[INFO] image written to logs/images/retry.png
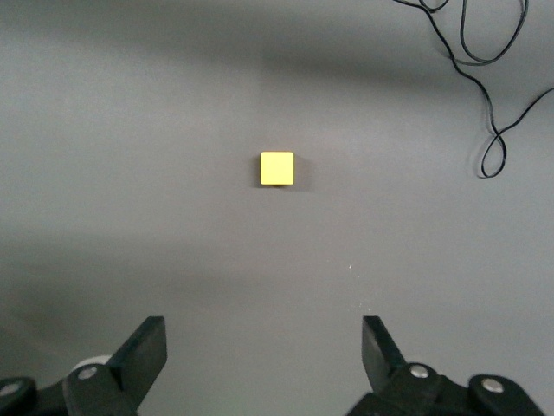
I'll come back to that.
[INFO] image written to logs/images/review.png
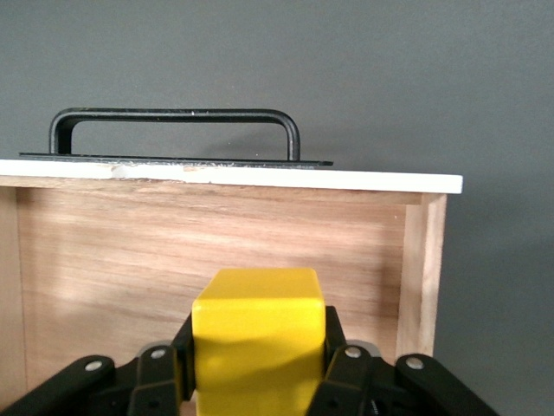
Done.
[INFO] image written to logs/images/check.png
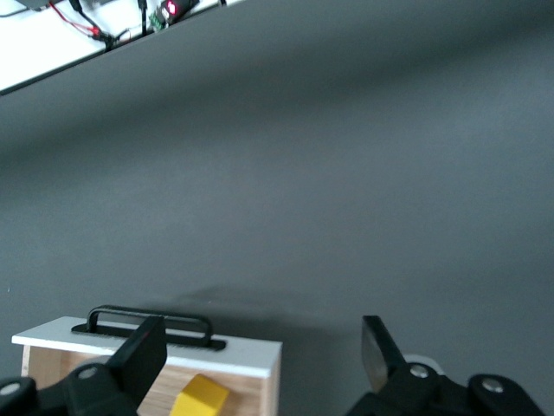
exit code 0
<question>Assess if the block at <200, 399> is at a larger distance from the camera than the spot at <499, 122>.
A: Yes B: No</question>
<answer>B</answer>
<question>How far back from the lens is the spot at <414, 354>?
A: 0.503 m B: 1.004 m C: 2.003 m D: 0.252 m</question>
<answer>A</answer>
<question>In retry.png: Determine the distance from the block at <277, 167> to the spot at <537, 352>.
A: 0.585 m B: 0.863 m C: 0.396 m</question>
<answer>A</answer>
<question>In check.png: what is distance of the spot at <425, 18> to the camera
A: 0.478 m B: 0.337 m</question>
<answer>A</answer>
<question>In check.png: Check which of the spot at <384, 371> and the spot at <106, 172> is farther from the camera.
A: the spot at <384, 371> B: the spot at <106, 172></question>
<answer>B</answer>
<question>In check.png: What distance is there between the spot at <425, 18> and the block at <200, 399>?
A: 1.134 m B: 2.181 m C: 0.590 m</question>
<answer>C</answer>
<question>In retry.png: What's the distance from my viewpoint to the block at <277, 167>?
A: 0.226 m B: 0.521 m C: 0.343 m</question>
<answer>B</answer>
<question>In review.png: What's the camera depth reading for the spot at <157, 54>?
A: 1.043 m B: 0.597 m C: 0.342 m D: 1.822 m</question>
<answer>C</answer>
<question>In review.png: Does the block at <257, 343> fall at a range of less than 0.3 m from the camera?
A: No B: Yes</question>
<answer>B</answer>
